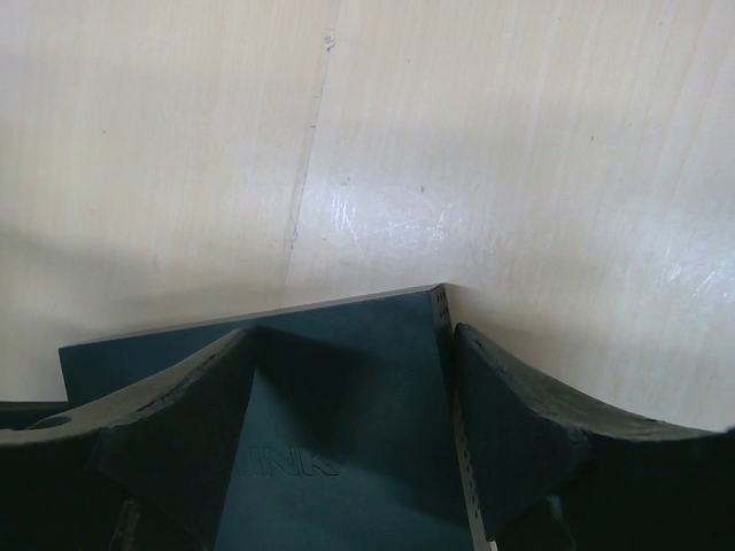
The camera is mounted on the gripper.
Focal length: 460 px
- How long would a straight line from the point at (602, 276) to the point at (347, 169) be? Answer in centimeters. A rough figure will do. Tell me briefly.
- About 9 cm apart.
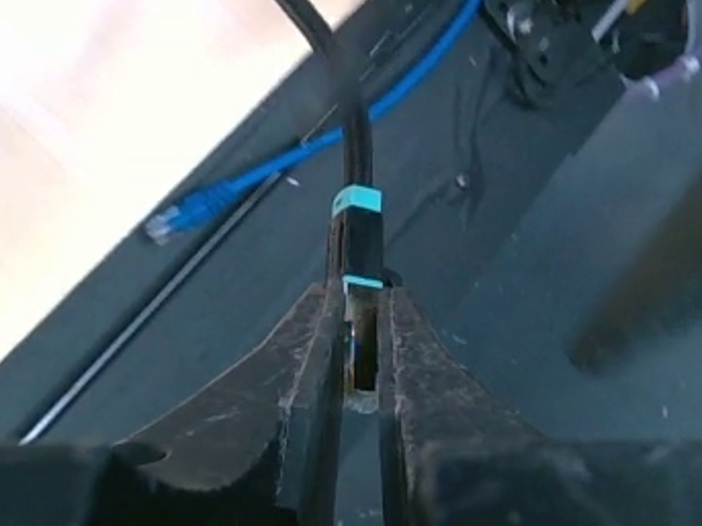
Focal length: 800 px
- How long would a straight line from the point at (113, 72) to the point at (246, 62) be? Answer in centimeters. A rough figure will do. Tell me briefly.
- About 6 cm apart.
